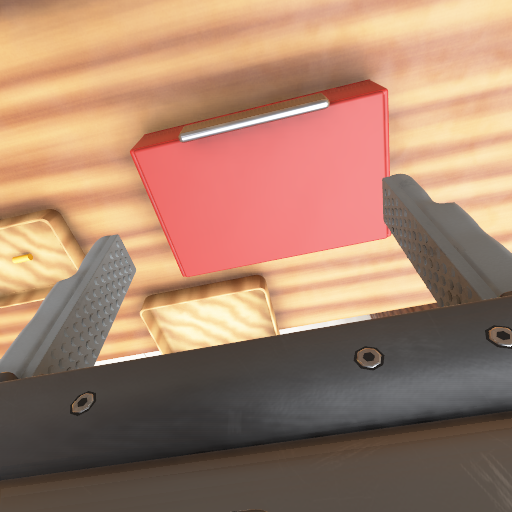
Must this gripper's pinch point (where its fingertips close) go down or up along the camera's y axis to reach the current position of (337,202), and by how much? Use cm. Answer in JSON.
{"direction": "up", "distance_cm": 3.7}

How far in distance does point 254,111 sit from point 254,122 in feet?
0.06

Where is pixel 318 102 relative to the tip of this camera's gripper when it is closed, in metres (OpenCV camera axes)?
(0.049, -0.102, 0.116)

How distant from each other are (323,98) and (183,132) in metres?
0.11

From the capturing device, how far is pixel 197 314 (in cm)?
47.9

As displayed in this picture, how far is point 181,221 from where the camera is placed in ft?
1.11

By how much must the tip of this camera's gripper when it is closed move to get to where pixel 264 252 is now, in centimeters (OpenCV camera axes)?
(1.1, 0.9, 20.8)

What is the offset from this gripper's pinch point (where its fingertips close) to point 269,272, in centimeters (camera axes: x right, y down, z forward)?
(1.9, 3.3, 29.4)

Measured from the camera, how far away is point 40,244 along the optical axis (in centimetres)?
41.5

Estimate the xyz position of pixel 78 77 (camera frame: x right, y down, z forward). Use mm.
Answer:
(-160, -161, 322)

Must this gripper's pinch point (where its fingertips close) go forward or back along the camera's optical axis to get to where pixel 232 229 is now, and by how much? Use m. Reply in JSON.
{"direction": "forward", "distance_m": 0.193}

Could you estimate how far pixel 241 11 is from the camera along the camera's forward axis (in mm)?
297

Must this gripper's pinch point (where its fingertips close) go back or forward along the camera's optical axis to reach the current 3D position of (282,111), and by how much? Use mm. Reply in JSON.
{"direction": "forward", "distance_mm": 119}

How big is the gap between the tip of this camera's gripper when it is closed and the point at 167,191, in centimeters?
19.2

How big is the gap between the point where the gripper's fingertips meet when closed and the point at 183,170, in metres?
0.18

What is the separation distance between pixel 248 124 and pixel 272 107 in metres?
0.03

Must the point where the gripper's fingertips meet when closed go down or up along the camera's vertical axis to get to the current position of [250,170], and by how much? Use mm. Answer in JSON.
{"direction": "up", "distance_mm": 62}

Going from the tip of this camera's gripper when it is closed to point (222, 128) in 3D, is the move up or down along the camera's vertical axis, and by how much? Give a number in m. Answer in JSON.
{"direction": "up", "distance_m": 0.086}

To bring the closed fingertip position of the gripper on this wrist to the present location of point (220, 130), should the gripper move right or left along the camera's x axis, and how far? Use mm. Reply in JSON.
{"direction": "left", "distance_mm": 25}

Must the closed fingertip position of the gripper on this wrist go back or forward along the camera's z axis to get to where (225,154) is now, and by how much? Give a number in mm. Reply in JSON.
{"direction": "forward", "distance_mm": 152}
